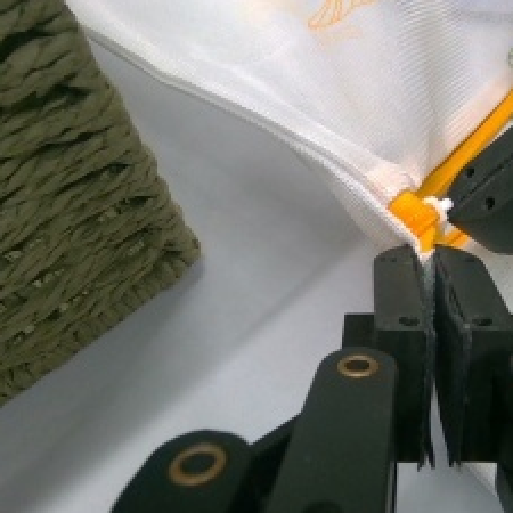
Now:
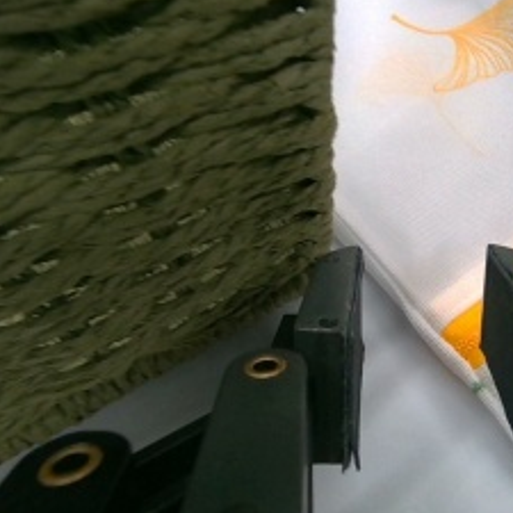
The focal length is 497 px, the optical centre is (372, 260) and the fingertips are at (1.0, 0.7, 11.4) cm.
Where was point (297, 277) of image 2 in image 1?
[157, 266]
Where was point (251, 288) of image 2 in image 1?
[102, 285]
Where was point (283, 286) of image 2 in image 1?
[143, 277]
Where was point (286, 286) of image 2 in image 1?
[147, 276]
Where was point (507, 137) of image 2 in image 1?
[390, 69]
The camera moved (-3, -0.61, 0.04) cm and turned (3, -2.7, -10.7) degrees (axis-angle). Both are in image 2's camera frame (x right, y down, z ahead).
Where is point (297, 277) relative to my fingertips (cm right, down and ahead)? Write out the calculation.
In image 1: (157, 266)
Lens distortion: small
Corrected for the turn = (157, 266) rotated by (-3, 2.7, 10.7) degrees = (184, 254)
Disparity in x = 184 - 297 = -113 px
Pixels from centre = 184 - 372 = -188 px
Depth = (focal length * move right - pixels from centre * move ahead) / disparity = (497 * (-3) - (-188) * 0.04) / (-113) = (-1491 - (-7.52)) / (-113) = -1483.48 / (-113) = 13.1 cm
Right of the camera = (x - centre x) * depth / focal length = (297 - 372) * 13.1 / 497 = -2.0 cm
Down from the camera = (y - centre y) * depth / focal length = (277 - 260) * 13.1 / 497 = 0.4 cm
Offset = (right, down, depth) - fingertips = (-2.0, 0.4, 13.1) - (1.0, 0.7, 11.4) = (-3.0, -0.3, 1.7) cm
Would the fingertips close on that exact spot? no
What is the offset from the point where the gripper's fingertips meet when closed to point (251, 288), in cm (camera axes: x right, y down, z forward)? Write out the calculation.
In image 1: (102, 285)
Lens distortion: small
Corrected for the turn = (102, 285) rotated by (-3, 2.7, 10.7) degrees = (129, 263)
Disparity in x = 129 - 251 = -122 px
Pixels from centre = 129 - 372 = -243 px
Depth = (focal length * move right - pixels from centre * move ahead) / disparity = (497 * (-3) - (-243) * 0.04) / (-122) = (-1491 - (-9.72)) / (-122) = -1481.28 / (-122) = 12.1 cm
Right of the camera = (x - centre x) * depth / focal length = (251 - 372) * 12.1 / 497 = -2.9 cm
Down from the camera = (y - centre y) * depth / focal length = (288 - 260) * 12.1 / 497 = 0.7 cm
Offset = (right, down, depth) - fingertips = (-2.9, 0.7, 12.1) - (1.0, 0.7, 11.4) = (-3.9, 0.0, 0.7) cm
Would the fingertips close on that exact spot? maybe
